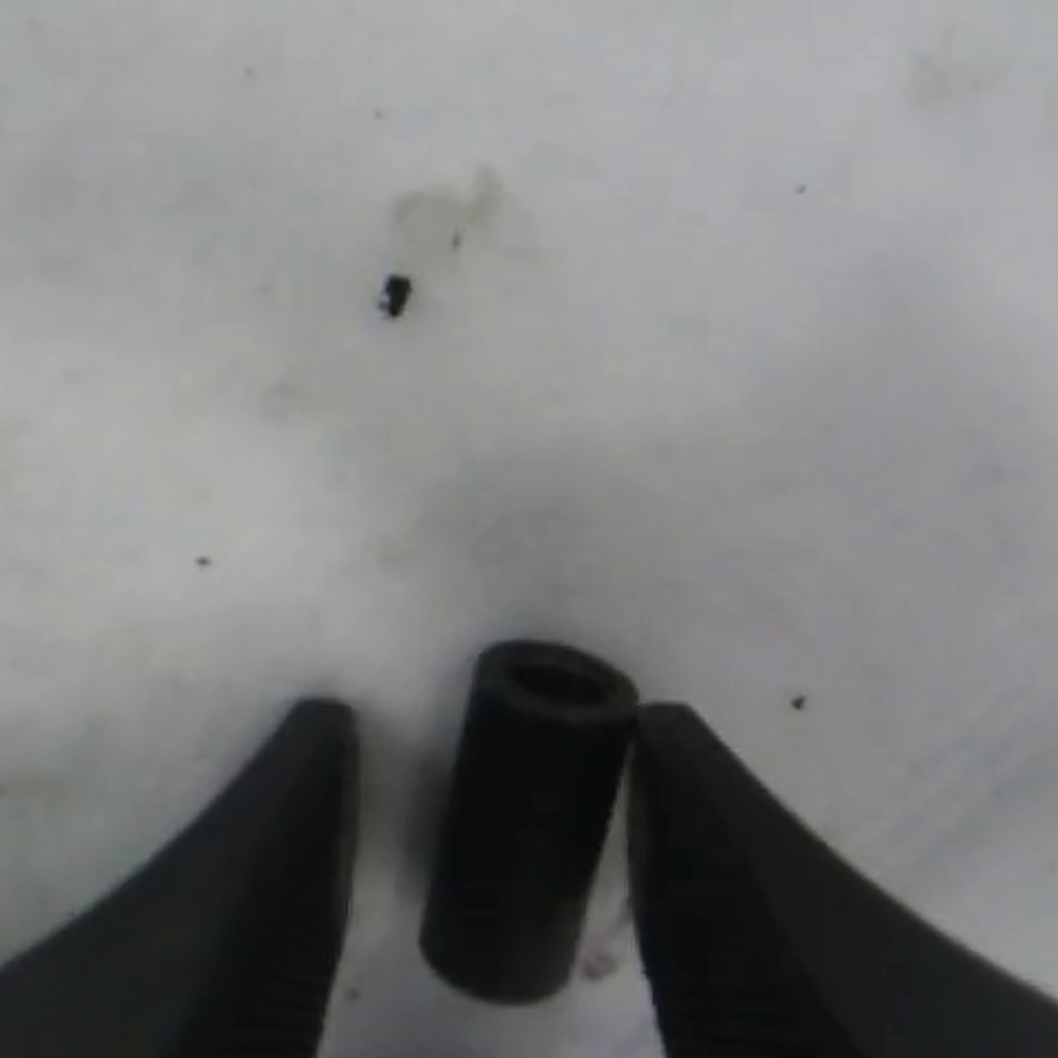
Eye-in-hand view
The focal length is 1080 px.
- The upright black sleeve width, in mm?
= 18
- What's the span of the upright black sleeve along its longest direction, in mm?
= 39
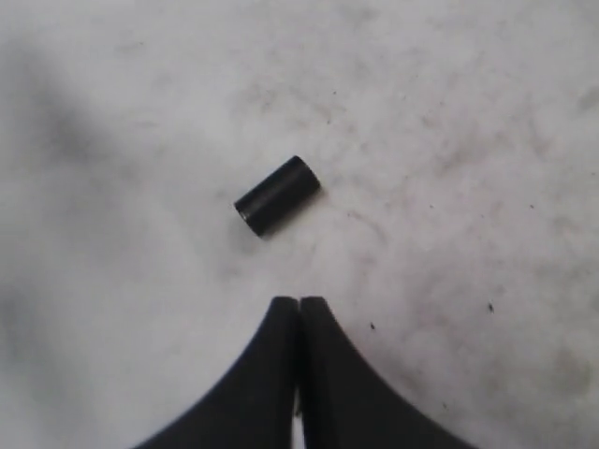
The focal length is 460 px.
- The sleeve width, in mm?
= 19
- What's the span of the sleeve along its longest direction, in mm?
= 34
